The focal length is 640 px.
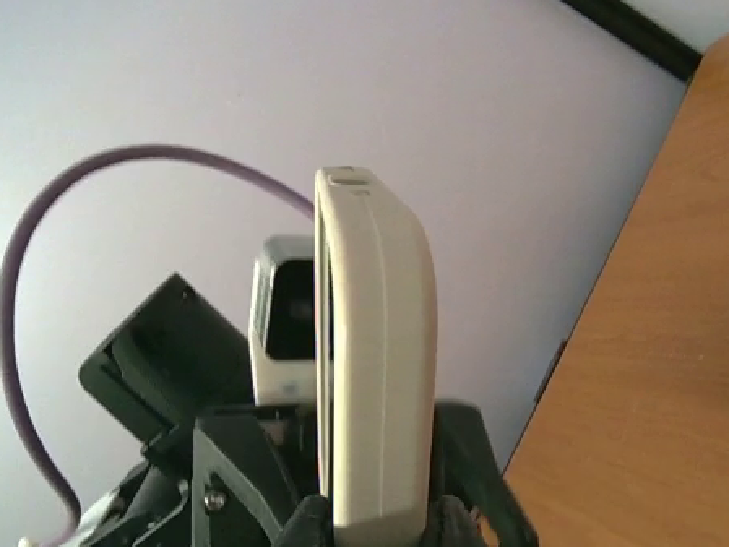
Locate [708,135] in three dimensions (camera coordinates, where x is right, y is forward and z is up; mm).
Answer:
(357, 656, 143)

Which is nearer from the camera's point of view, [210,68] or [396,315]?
[396,315]

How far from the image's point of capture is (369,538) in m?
0.07

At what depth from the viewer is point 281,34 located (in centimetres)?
74.4

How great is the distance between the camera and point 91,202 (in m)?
0.70

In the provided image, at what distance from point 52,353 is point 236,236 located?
9.24 inches

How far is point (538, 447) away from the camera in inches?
25.66

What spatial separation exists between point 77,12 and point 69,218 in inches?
8.80

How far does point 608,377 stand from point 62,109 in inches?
24.85

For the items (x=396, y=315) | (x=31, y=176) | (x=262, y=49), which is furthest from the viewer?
(x=262, y=49)

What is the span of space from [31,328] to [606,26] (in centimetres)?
76.9

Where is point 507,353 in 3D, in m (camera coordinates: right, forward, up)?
(0.177, 0.780, -0.099)

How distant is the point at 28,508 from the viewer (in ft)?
2.22

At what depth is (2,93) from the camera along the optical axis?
683 mm

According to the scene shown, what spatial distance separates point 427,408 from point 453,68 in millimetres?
757

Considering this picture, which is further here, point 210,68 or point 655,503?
point 210,68

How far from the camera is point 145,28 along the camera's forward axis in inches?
28.13

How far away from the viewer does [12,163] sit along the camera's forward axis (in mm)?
683

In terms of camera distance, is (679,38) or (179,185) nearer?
(179,185)

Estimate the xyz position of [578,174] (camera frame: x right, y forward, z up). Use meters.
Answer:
(0.271, 0.804, 0.124)

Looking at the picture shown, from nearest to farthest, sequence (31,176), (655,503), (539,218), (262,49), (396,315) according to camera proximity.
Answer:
(396,315) < (655,503) < (31,176) < (262,49) < (539,218)

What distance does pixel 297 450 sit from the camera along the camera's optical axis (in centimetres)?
22.3

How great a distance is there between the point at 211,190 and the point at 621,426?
1.602ft
